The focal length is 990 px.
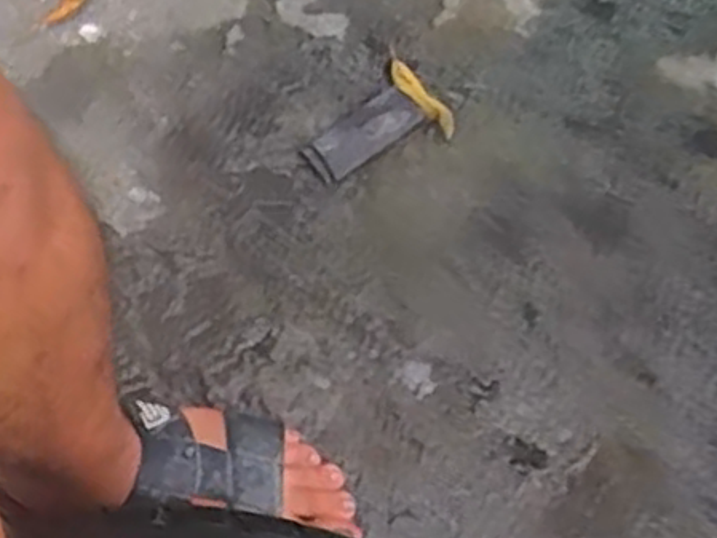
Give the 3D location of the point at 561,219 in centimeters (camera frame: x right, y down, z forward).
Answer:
(17.0, -4.3, 87.9)

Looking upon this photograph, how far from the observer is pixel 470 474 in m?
0.745

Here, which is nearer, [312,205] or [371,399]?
[371,399]

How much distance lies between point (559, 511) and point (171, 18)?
583mm

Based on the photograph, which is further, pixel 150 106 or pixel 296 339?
pixel 150 106

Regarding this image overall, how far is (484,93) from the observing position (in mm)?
949

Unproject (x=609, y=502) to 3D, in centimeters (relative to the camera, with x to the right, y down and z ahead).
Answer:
(17.5, 16.5, 74.8)

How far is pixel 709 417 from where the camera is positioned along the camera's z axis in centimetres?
79.7

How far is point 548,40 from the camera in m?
1.000

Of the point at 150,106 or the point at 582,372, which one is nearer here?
the point at 582,372

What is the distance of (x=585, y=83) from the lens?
97.8 centimetres

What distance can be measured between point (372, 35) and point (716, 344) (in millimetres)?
412

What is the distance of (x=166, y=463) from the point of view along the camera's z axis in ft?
2.114

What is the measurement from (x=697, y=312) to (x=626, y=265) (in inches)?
2.52

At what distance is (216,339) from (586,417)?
0.286m

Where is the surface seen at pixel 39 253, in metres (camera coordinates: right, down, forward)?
(-0.116, -0.006, 0.350)

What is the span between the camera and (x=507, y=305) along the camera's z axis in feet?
2.715

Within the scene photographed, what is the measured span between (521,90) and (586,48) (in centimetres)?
9.8

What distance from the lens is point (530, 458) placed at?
75.8cm

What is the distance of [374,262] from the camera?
2.709 ft

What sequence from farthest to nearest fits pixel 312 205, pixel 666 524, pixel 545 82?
pixel 545 82, pixel 312 205, pixel 666 524

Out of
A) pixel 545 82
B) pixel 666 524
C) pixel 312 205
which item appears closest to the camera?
pixel 666 524

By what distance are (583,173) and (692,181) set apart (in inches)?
3.66
